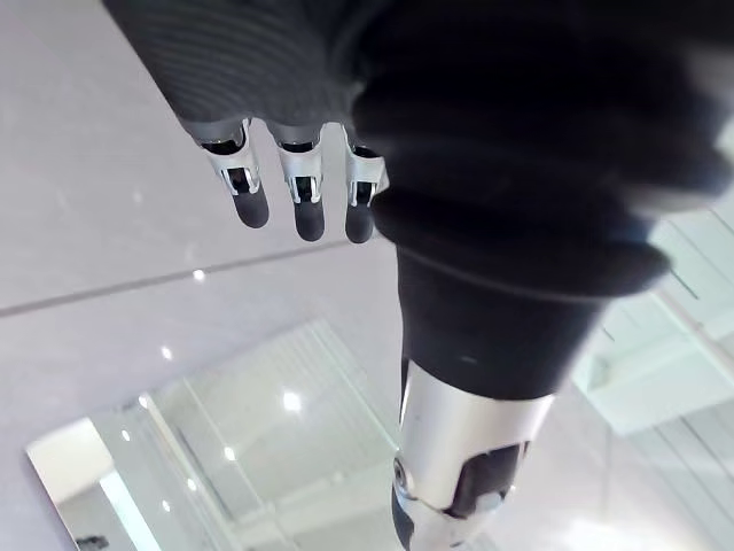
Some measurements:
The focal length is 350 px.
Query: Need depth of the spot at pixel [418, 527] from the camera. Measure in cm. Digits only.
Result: 9.8
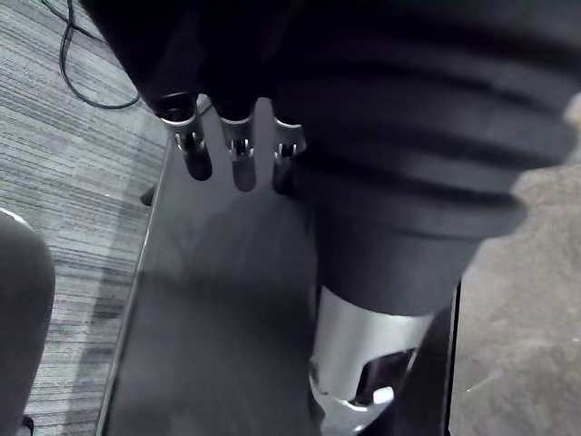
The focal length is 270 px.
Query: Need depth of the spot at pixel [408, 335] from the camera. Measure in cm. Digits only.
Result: 7.3
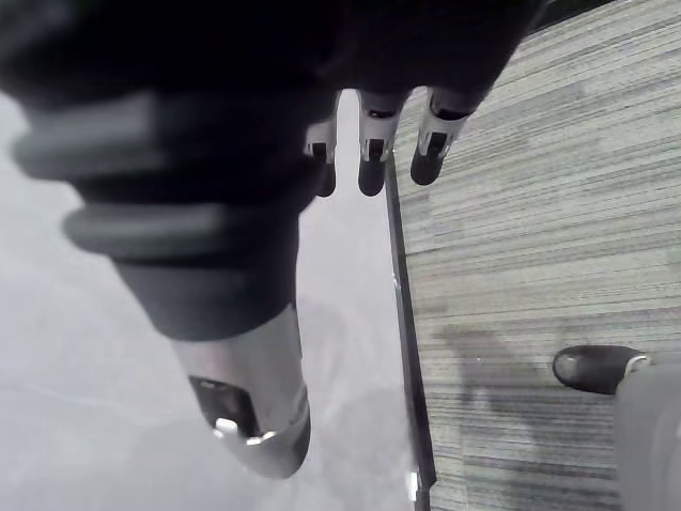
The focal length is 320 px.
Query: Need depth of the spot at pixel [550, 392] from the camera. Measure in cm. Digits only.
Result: 51.5
